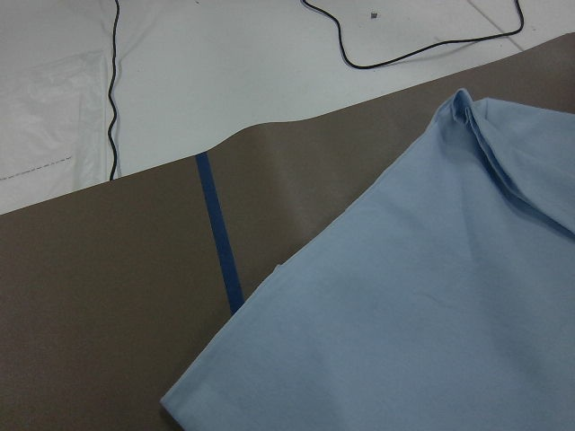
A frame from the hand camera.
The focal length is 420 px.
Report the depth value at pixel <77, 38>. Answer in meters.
It's roughly 0.679 meters from the lens.

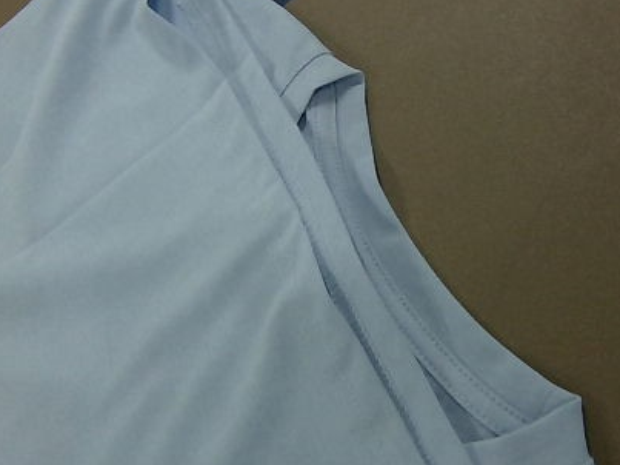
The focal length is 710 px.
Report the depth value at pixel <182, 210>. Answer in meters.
It's roughly 0.328 meters from the lens.

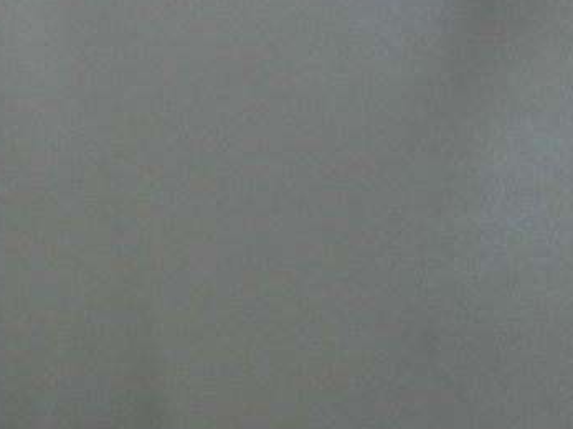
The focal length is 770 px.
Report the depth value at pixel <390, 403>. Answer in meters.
It's roughly 0.301 meters from the lens.

